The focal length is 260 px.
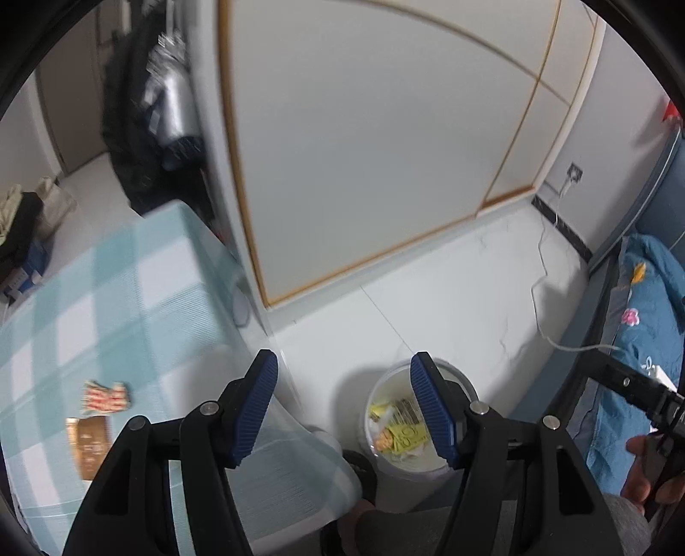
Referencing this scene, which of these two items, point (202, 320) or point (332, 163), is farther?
point (332, 163)

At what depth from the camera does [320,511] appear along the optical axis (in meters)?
0.137

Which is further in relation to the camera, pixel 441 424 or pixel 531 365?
pixel 531 365

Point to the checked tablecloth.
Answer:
(107, 308)

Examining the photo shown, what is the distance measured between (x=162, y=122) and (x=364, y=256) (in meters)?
0.519

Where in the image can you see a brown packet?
[90,445]

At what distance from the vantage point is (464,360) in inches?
26.12

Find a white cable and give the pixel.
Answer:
[535,309]

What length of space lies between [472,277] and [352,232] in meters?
0.533

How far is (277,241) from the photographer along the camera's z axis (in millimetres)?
426

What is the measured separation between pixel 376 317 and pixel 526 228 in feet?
3.222

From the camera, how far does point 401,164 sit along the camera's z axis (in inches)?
17.16

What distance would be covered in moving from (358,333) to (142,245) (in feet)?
1.799

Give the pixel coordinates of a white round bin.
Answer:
[381, 398]

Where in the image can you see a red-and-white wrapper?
(105, 397)

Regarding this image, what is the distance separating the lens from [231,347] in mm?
202

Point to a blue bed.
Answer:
(642, 308)

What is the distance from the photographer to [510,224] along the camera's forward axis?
1.051m

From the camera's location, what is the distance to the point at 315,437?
0.345 meters

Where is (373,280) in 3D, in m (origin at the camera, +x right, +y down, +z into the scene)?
(0.093, -0.033, 0.779)

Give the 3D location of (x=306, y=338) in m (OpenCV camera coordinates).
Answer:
(-0.090, 0.120, 0.664)

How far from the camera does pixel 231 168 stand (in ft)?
0.895
